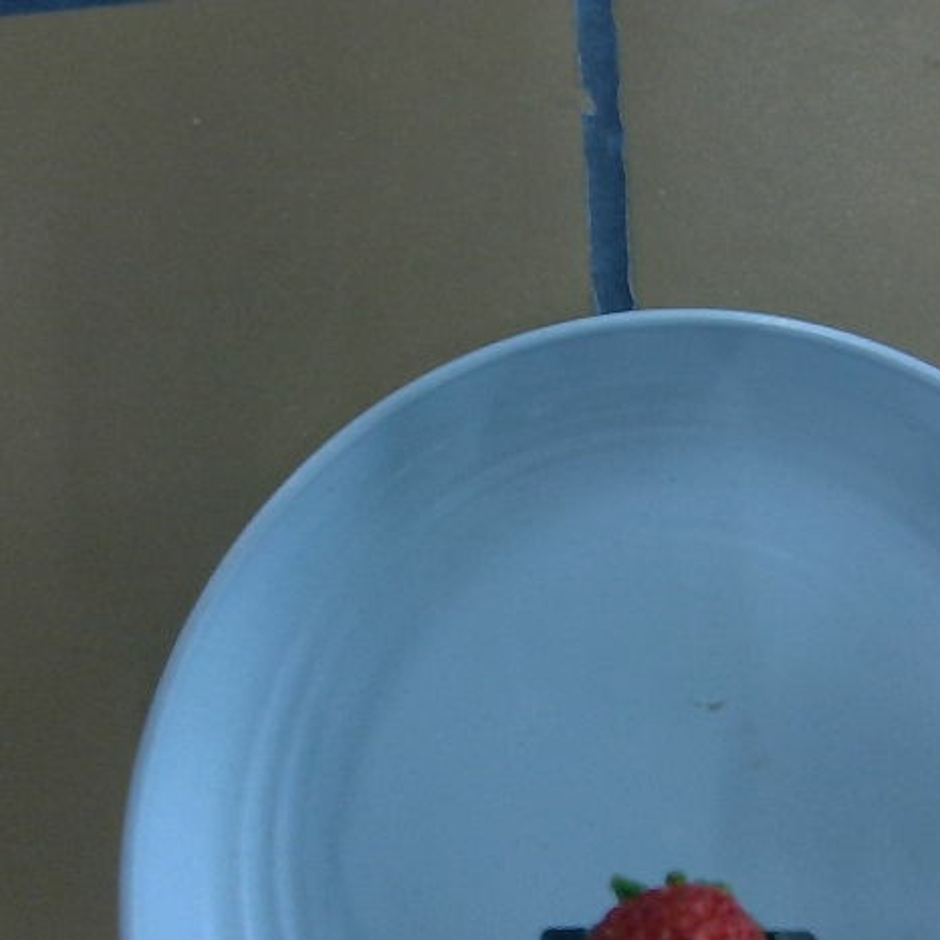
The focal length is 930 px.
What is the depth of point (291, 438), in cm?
20.9
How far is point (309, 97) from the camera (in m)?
0.226
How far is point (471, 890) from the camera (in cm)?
18.3
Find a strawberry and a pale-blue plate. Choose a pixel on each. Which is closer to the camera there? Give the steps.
Strawberry: at (674, 926), depth ~ 12.8 cm
Pale-blue plate: at (729, 596), depth ~ 19.1 cm
Comparison: 12.8 < 19.1
Answer: strawberry
